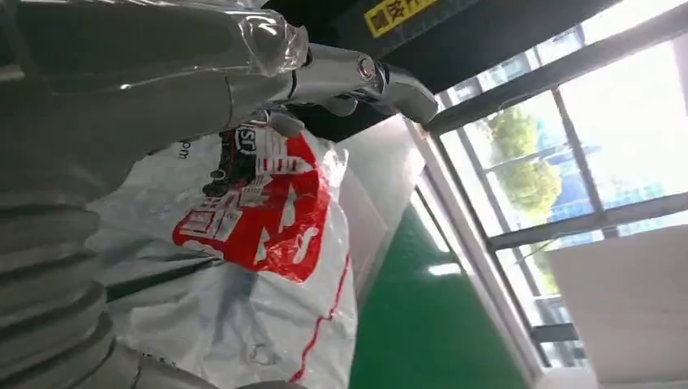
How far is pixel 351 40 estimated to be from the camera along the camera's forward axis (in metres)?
0.277

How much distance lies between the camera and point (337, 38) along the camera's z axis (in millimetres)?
281

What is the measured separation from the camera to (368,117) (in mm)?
302
